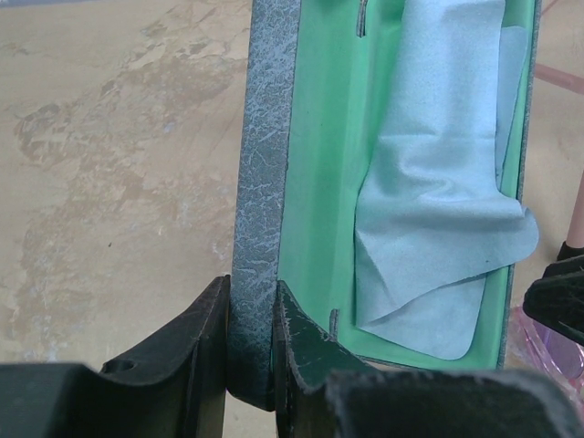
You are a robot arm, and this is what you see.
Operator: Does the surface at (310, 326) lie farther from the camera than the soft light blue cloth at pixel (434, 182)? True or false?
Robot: false
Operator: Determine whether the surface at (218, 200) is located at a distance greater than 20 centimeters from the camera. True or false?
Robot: true
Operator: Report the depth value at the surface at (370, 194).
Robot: ~16.2 centimeters
